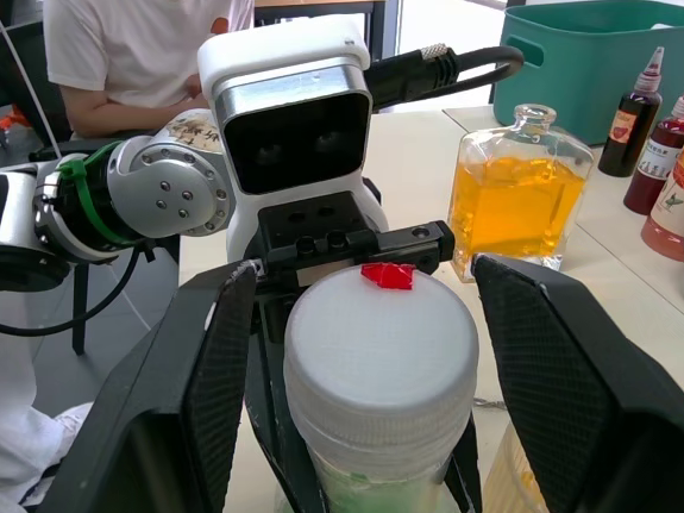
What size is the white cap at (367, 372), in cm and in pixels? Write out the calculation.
True span ≈ 3.6 cm
Edges: (284, 366), (475, 381)
Apparent span = sqrt((475 - 284)^2 + (381 - 366)^2) = 192 px
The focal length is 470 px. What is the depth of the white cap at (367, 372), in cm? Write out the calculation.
Depth = focal length * true span / apparent span = 470 * 3.6 / 192 = 8.8 cm
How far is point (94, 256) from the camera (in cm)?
27.1
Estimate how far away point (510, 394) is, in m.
0.088
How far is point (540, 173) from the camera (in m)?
0.345
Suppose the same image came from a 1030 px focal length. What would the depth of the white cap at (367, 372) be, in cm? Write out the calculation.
Depth = focal length * true span / apparent span = 1030 * 3.6 / 192 = 19.3 cm
